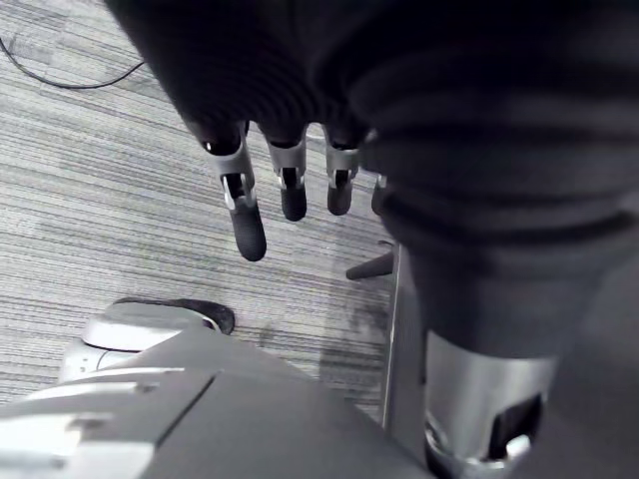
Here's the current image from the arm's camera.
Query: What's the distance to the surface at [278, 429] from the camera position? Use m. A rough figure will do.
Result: 0.09
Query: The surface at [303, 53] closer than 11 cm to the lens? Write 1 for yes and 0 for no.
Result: 1
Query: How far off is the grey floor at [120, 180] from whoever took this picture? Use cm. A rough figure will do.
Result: 51
